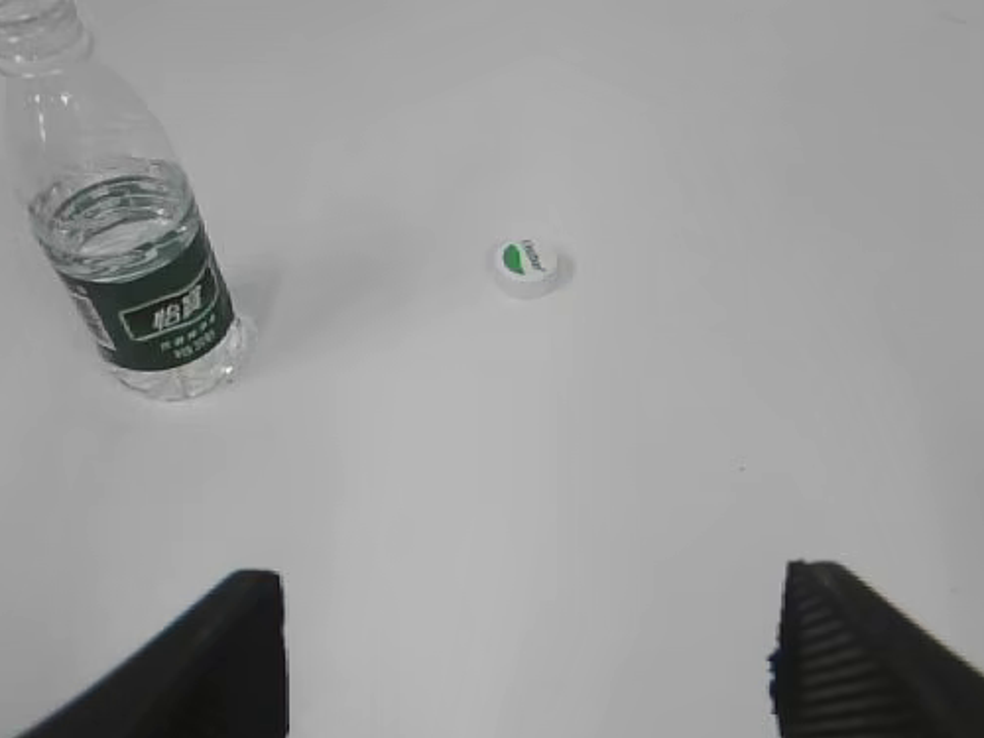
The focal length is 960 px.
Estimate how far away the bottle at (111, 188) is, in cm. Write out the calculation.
True size ≈ 5.6 cm
Edges: (29, 221), (177, 162)
Size in pixels = sqrt((177 - 29)^2 + (221 - 162)^2) = 159 px
Depth = focal length * true size / size in pixels = 960 * 5.6 / 159 = 33.8 cm
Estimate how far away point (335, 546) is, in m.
0.382
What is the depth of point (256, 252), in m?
0.477
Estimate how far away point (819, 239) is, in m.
0.489
